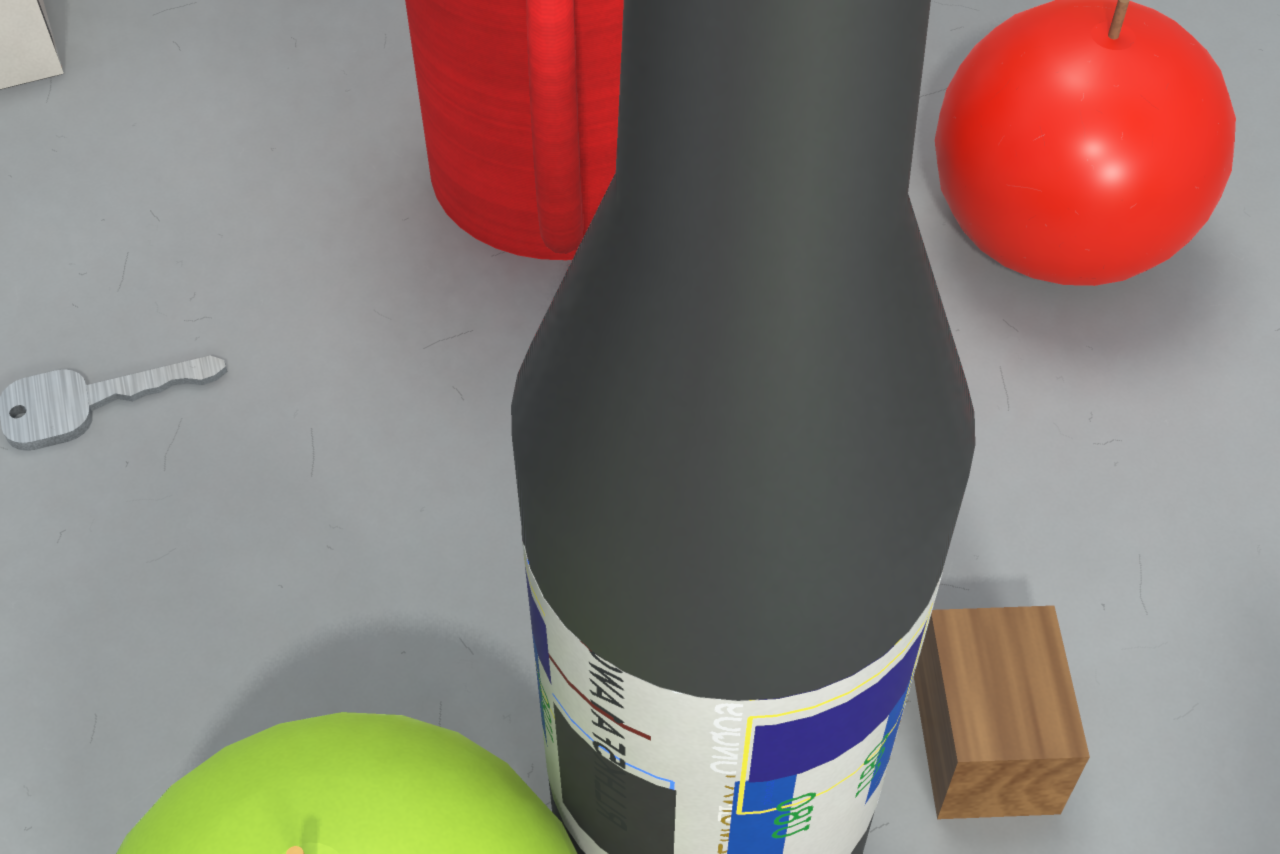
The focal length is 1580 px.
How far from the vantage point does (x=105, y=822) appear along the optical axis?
0.32 m

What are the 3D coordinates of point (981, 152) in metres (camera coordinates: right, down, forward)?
(0.080, -0.064, 0.370)

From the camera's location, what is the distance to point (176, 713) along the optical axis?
1.086ft

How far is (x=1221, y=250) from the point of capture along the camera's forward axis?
16.22 inches

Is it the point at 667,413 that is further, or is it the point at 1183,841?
the point at 1183,841

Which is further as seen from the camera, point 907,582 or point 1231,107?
point 1231,107

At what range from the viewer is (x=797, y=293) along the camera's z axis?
0.538 ft

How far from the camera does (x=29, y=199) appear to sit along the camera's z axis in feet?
1.39

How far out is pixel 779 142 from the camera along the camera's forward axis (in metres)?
0.15

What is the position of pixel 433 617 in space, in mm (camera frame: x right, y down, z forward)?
(-45, 42, 345)

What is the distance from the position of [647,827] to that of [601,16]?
0.615ft

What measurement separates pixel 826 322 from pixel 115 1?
1.228ft

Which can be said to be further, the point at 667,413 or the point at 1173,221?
the point at 1173,221

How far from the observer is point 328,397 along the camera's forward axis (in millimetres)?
382

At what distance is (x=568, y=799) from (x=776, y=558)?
9.5cm

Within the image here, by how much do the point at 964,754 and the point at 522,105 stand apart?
17.8 centimetres

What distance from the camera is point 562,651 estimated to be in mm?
218
